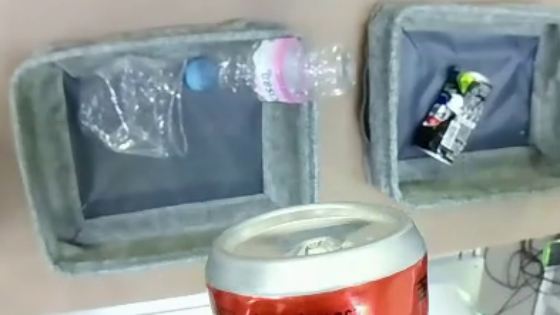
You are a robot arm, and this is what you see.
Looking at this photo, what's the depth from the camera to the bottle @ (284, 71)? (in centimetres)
About 43.9 cm.
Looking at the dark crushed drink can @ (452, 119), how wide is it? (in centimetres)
My estimate is 5.6 cm.
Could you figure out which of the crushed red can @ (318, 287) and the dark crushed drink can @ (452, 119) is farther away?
I think the dark crushed drink can.
